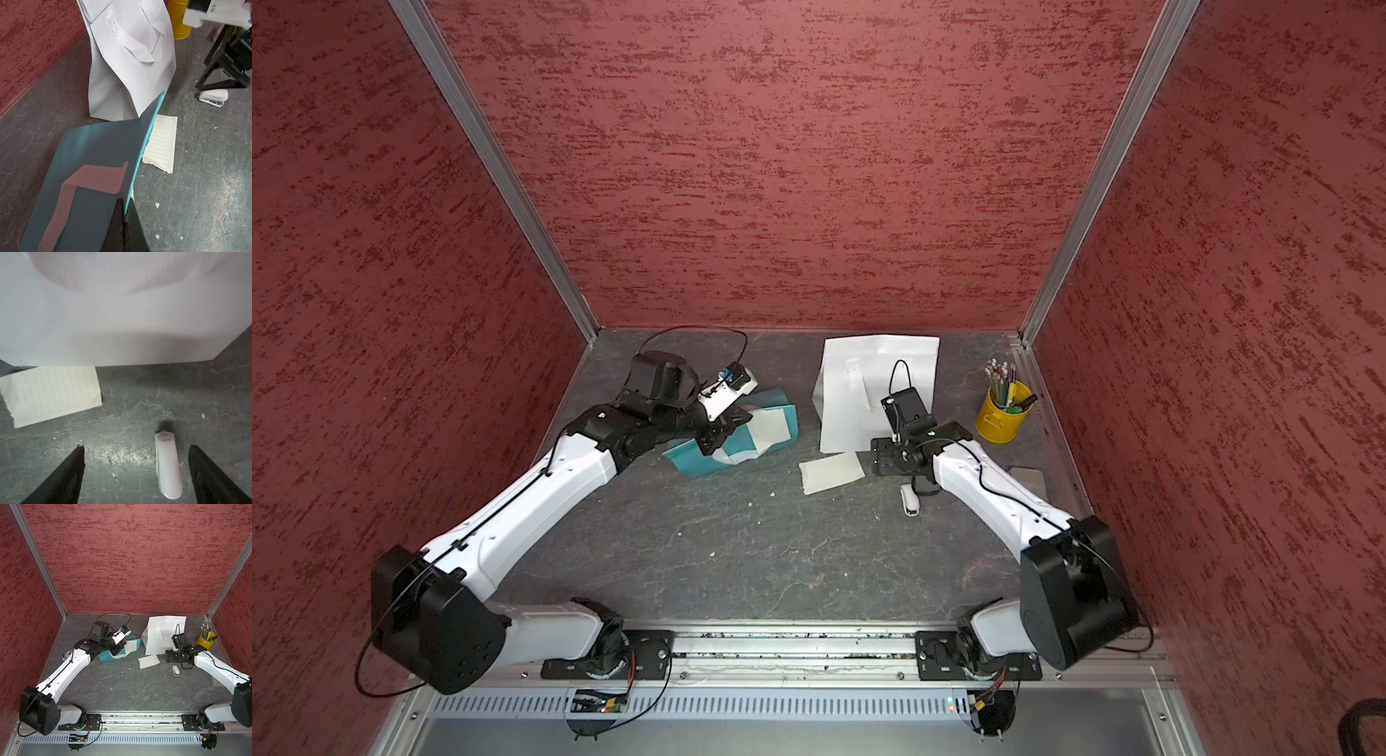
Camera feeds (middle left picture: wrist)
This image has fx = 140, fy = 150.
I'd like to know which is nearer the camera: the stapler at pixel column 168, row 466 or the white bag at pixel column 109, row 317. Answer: The white bag, it seems.
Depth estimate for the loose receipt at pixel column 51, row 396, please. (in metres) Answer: Roughly 0.206 metres from the viewpoint.
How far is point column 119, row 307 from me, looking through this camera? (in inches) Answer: The camera is 3.6 inches from point column 119, row 307.
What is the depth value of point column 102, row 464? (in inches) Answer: Roughly 7.8 inches.
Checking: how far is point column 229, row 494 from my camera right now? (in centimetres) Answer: About 6.0 centimetres from the camera.
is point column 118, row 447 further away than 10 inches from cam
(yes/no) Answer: no
